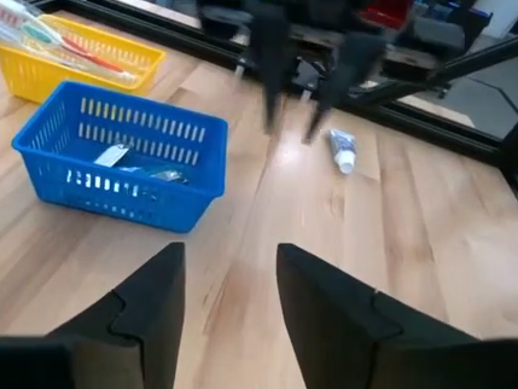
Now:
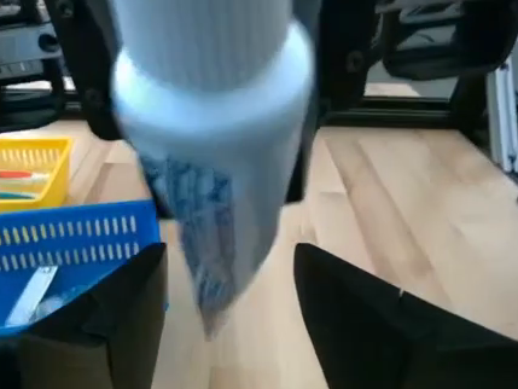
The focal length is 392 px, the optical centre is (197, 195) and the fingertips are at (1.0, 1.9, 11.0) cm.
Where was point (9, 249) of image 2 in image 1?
[95, 120]
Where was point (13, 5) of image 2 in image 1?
out of view
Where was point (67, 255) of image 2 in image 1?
[138, 142]
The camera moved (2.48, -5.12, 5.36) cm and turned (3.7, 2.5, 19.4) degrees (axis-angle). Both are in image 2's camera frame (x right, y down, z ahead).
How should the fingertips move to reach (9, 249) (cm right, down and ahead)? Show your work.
Match in image 1: (95, 120)
Lens distortion: small
With the camera's turn undone = (95, 120) rotated by (-3.7, -2.5, -19.4) degrees = (63, 186)
Shift in y = 186 − 249 = -63 px
Pixels from centre = 186 − 195 = -9 px
Depth = (focal length × move down − pixels from centre × move ahead) / shift = (392 × (-5.12) − (-9) × 5.36) / (-63) = (-2007.04 − (-48.24)) / (-63) = -1958.8 / (-63) = 31.1 cm
Right of the camera = (x − centre x) × depth / focal length = (9 − 197) × 31.1 / 392 = -14.9 cm
Down from the camera = (y − centre y) × depth / focal length = (249 − 195) × 31.1 / 392 = 4.3 cm
Offset = (right, down, depth) − fingertips = (-14.9, 4.3, 31.1) − (1.0, 1.9, 11.0) = (-15.9, 2.4, 20.1) cm
If I closed now, would that point be between the fingertips? no
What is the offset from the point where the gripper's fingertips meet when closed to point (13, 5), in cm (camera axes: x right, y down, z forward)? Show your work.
Match in image 1: out of view, so can't triangulate
Depth ≈ 12.3 cm
Right of the camera = (x − centre x) × depth / focal length = (13 − 197) × 12.3 / 392 = -5.8 cm
Down from the camera = (y − centre y) × depth / focal length = (5 − 195) × 12.3 / 392 = -6.0 cm
Offset = (right, down, depth) − fingertips = (-5.8, -6.0, 12.3) − (1.0, 1.9, 11.0) = (-6.8, -7.9, 1.3) cm
If I closed now, would that point be between the fingertips? no
